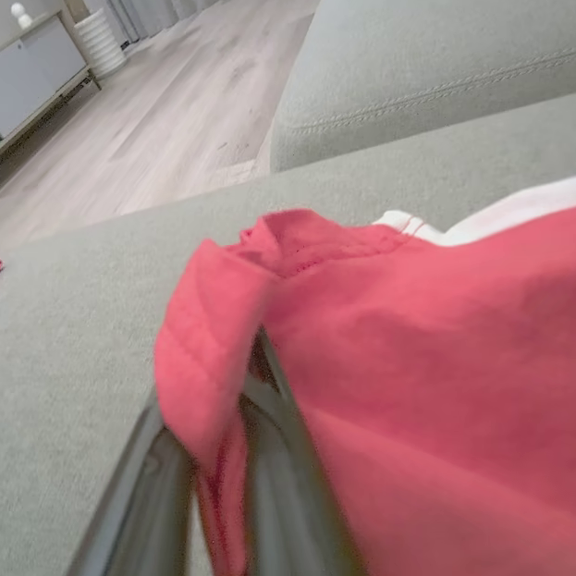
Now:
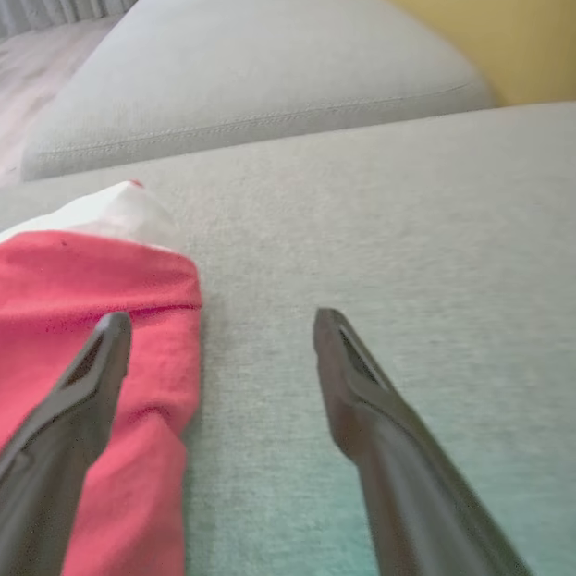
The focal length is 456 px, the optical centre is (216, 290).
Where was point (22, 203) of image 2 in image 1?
[342, 193]
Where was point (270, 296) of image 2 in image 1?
out of view
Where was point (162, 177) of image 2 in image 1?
[533, 144]
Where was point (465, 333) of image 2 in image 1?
out of view
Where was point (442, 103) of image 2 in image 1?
out of view
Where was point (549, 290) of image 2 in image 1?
out of view
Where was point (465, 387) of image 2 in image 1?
out of view
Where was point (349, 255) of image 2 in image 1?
out of view
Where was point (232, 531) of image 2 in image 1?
out of view
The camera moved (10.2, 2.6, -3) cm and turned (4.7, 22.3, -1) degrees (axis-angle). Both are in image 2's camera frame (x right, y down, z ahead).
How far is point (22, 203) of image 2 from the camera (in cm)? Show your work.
Match in image 1: (342, 193)
Lens distortion: small
Corrected for the turn = (342, 193) rotated by (-4.7, -22.3, 1) degrees = (162, 235)
Shift in x = 162 - 22 = 140 px
Pixels from centre = 162 - 216 = -54 px
Depth = (focal length · move right - pixels from centre · move ahead) / shift = (456 · 10.2 - (-54) · (-3)) / 140 = (4651.2 - 162) / 140 = 4489.2 / 140 = 32.1 cm
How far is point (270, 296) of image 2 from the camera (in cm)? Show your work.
Match in image 1: out of view, so can't triangulate
Depth by eye ≈ 19.7 cm
